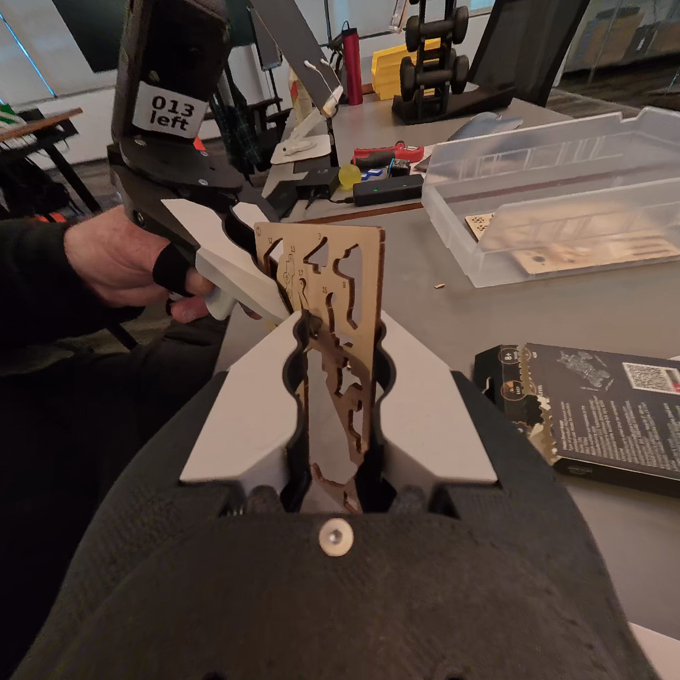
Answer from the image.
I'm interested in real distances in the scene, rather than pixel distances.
The distance separating the spot at pixel (252, 471) and the spot at pixel (98, 326) is roughly 0.291 m.
The spot at pixel (464, 73) has a depth from the camera of 0.772 m.
The distance separating the spot at pixel (578, 75) and the spot at pixel (334, 116) is roughly 4.904 m.
From the viewpoint of this photo, the spot at pixel (334, 116) is 1.085 m away.
Going straight from the spot at pixel (299, 380) to the spot at pixel (464, 73) covers 1.052 m.
From the viewpoint, the spot at pixel (299, 380) is farther than the spot at pixel (252, 471) by approximately 0.043 m.
